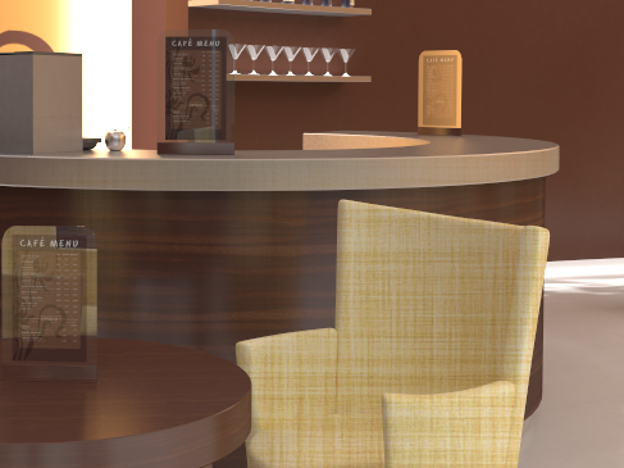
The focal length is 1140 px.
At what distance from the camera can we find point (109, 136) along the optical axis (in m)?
3.92

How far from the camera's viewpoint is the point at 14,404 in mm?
2275

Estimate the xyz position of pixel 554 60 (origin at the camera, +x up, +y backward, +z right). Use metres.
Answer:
(1.24, -8.23, 1.72)

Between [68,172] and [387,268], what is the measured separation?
111 cm

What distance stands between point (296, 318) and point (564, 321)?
135 inches

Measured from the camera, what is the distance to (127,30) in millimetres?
7070

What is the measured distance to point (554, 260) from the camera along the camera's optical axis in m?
8.42

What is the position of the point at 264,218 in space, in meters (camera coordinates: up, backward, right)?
(0.05, -3.60, -0.15)

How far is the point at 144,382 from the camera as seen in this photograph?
97.3 inches

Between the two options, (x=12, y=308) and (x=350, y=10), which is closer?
(x=12, y=308)

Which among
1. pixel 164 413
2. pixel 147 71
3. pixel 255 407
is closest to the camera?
pixel 164 413

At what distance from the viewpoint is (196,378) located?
99.0 inches

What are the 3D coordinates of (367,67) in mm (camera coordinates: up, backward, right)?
(1090, -7432, 360)

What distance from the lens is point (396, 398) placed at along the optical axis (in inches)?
95.2

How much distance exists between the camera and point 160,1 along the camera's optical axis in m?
7.48

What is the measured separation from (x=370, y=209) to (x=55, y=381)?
40.2 inches

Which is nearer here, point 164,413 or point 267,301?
point 164,413

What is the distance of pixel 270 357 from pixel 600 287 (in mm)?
5372

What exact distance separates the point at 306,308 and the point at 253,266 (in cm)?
22

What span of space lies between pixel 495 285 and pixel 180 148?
1.31 meters

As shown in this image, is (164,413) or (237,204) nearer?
(164,413)

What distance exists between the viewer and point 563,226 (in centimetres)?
842

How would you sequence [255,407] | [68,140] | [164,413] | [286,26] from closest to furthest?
1. [164,413]
2. [255,407]
3. [68,140]
4. [286,26]
